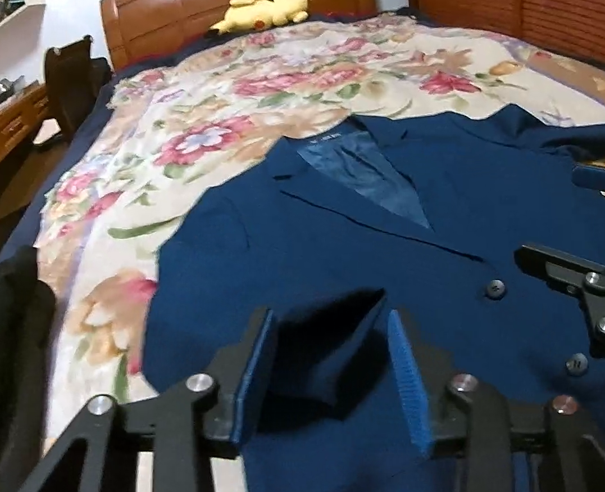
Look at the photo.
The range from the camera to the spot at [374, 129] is 49 centimeters.
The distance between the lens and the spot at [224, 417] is 7 centimeters.
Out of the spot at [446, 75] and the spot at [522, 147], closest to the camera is the spot at [522, 147].
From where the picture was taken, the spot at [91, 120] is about 105 centimeters away.
